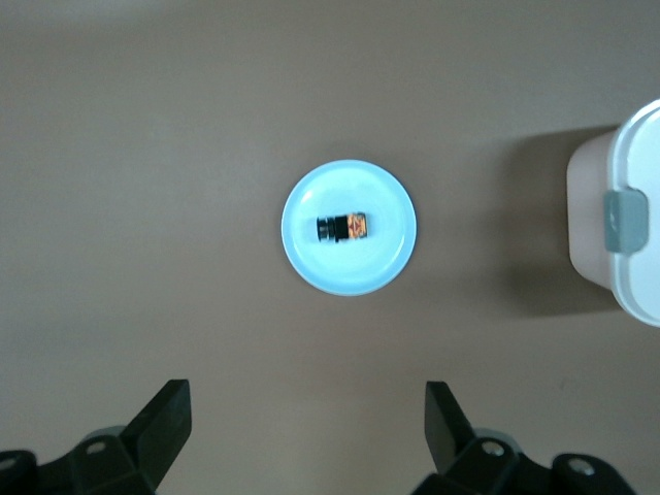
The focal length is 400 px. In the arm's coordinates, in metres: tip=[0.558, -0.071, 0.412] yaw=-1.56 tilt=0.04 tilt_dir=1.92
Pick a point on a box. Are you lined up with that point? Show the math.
Box: at (629, 221)
Where the gripper would land: (337, 266)
Offset right in the picture ≈ 0.302 m
Offset up in the picture ≈ 0.064 m
Picture right, in the arm's axes = (cos(yaw), sin(yaw)) = (cos(-1.56), sin(-1.56)) = (0.011, -1.000)
Picture up, in the arm's axes = (-sin(yaw), cos(yaw)) = (1.000, 0.011)
Move = offset right × picture right + offset up × picture up = 0.302 × (0.011, -1.000) + 0.064 × (1.000, 0.011) = (0.067, -0.301) m
Goal = tip + move = (0.558, -0.071) + (0.067, -0.301) = (0.625, -0.372) m
Length of the move = √(0.067² + (-0.301)²) = 0.308 m
Lined up (within 0.02 m)? 0.308 ≥ 0.02, so no
